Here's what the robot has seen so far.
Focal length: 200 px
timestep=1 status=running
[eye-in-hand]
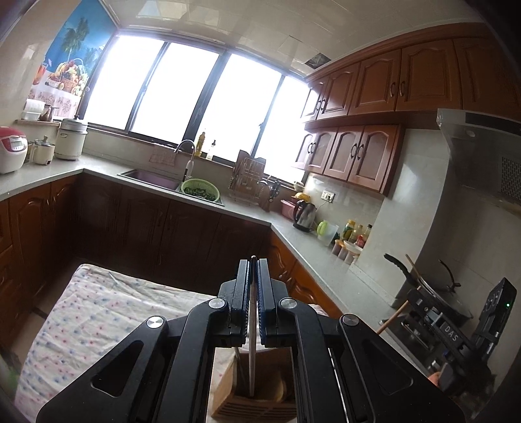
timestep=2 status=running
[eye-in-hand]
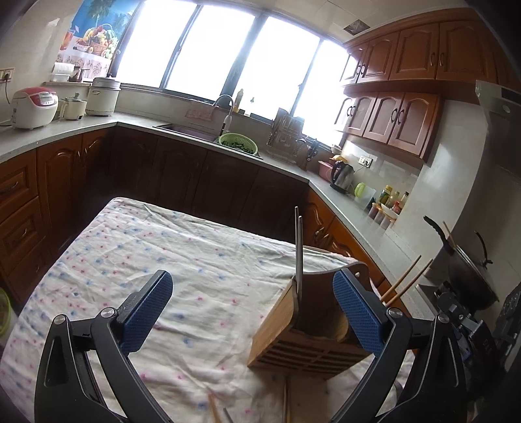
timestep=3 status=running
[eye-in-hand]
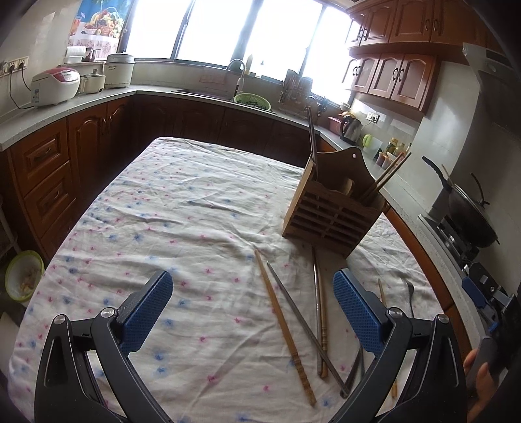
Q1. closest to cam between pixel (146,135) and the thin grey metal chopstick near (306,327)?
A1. Between pixel (146,135) and the thin grey metal chopstick near (306,327), the lens is nearest to the thin grey metal chopstick near (306,327).

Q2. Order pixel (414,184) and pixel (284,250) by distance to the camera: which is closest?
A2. In the depth comparison of pixel (414,184) and pixel (284,250), the closer one is pixel (284,250).

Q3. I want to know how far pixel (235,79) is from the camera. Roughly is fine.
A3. Looking through the camera, pixel (235,79) is about 5 feet away.

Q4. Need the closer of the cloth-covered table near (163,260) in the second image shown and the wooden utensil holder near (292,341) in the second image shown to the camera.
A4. Between the wooden utensil holder near (292,341) in the second image shown and the cloth-covered table near (163,260) in the second image shown, the nearer to the camera turns out to be the wooden utensil holder.

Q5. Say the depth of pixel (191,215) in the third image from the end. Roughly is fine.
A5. The depth of pixel (191,215) in the third image from the end is 4 feet.

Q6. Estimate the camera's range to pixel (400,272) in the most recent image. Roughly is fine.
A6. Measured from the camera, pixel (400,272) in the most recent image is 1 foot away.

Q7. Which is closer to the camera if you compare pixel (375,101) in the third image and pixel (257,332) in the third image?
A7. Between pixel (375,101) in the third image and pixel (257,332) in the third image, the one more in the foreground is pixel (257,332) in the third image.

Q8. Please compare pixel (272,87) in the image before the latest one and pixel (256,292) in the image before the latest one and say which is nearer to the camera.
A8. Of pixel (272,87) in the image before the latest one and pixel (256,292) in the image before the latest one, the one in front from the camera's view is pixel (256,292) in the image before the latest one.

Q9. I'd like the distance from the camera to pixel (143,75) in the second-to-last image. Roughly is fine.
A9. The depth of pixel (143,75) in the second-to-last image is 5 feet.

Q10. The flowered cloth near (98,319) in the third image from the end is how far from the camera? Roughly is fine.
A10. From where the picture was taken, the flowered cloth near (98,319) in the third image from the end is about 1 foot away.

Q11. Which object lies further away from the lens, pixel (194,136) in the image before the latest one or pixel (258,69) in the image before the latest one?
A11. Seen from the camera, of pixel (194,136) in the image before the latest one and pixel (258,69) in the image before the latest one the further one is pixel (258,69) in the image before the latest one.

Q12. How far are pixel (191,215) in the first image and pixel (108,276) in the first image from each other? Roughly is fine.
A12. A straight line from pixel (191,215) in the first image to pixel (108,276) in the first image would be 3 feet long.

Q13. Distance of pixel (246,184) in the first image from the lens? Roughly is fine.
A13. The distance from the camera to pixel (246,184) in the first image is 6 feet.

